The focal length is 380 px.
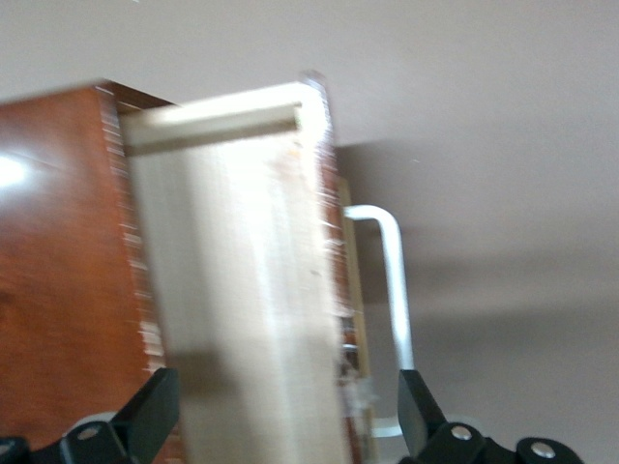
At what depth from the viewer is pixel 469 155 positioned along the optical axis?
36.7 centimetres

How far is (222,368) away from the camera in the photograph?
0.871 feet

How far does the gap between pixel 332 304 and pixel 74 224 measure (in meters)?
0.159

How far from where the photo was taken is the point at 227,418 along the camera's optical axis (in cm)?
26.4

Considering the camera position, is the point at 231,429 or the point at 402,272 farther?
the point at 402,272

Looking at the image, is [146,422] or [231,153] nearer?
[146,422]

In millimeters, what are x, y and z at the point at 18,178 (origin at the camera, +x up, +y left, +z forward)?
(35, 177, 224)

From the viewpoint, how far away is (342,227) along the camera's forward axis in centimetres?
20.9

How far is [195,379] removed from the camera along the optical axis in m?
0.258

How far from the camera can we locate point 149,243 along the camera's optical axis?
23.4cm

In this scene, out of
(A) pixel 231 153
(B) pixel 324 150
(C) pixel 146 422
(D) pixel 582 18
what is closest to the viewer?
(C) pixel 146 422

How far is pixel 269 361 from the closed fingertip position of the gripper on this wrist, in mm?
98

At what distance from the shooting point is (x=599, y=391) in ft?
1.229

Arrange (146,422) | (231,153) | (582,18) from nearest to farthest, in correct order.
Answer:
1. (146,422)
2. (231,153)
3. (582,18)

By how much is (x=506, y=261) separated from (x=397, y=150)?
15.7cm

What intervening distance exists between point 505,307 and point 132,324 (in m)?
0.344

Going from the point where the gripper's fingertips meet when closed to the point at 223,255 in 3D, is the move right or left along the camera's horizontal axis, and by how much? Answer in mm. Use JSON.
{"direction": "left", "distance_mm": 50}

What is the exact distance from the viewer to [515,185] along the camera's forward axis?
36.3cm

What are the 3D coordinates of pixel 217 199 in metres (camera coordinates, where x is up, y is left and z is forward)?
(0.024, 0.063, 0.249)

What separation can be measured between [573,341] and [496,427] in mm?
122

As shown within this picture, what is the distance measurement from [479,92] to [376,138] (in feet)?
0.345

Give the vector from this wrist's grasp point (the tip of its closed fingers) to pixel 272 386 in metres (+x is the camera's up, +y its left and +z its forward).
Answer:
(-0.042, 0.018, 0.095)

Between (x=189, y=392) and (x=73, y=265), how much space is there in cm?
11.3

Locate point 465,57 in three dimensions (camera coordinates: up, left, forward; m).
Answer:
(0.171, -0.146, 0.355)

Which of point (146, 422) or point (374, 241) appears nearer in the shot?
point (146, 422)

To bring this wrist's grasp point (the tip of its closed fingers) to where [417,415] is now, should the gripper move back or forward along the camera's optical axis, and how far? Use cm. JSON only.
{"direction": "back", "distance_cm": 4.6}

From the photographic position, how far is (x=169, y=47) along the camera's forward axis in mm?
409
